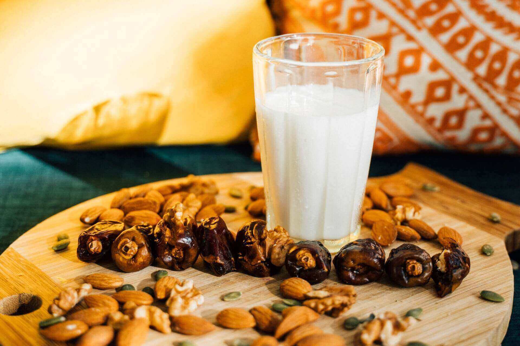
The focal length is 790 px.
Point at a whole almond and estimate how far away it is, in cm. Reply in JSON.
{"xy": [65, 330], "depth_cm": 39.9}
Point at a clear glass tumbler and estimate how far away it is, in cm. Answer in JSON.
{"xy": [317, 131], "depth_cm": 45.5}
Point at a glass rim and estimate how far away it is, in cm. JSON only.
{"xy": [317, 63], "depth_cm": 43.9}
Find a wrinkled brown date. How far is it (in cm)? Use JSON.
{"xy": [176, 239], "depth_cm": 44.7}
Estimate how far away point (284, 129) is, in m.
0.464
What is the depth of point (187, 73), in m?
0.664
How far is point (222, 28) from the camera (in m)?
0.658
